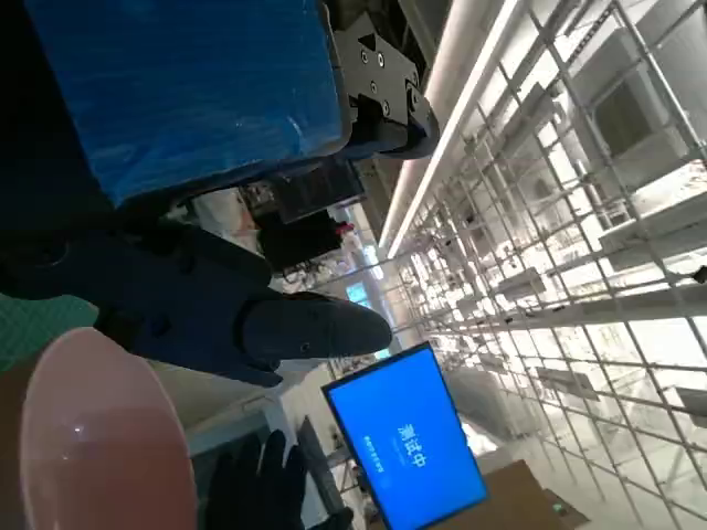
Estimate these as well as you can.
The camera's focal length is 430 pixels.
Check which of the spot at <452, 479> and the spot at <31, 317> is farther from the camera.
1) the spot at <31, 317>
2) the spot at <452, 479>
Answer:
2)
Nearer to camera: the spot at <325, 244>, or the spot at <17, 325>?
1) the spot at <17, 325>
2) the spot at <325, 244>
Answer:
1)
distance the spot at <367, 446> and the spot at <392, 364>
1) 0.8 feet
2) 3.5 feet
3) 1.7 feet
4) 0.4 feet
Answer:
1)
